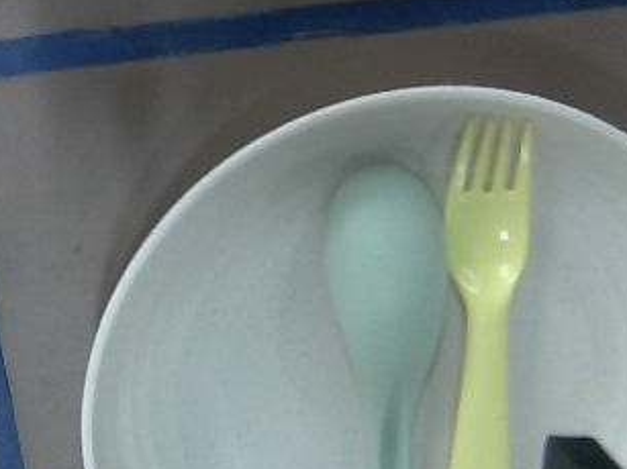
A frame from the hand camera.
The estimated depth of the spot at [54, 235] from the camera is 269mm.
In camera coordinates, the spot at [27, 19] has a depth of 250mm.
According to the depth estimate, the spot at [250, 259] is 277mm from the camera.
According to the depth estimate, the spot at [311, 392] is 295mm from the camera.
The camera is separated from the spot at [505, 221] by 275mm.
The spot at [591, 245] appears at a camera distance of 297mm.
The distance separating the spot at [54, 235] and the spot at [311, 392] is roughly 92mm.
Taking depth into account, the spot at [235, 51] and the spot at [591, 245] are 121mm apart.
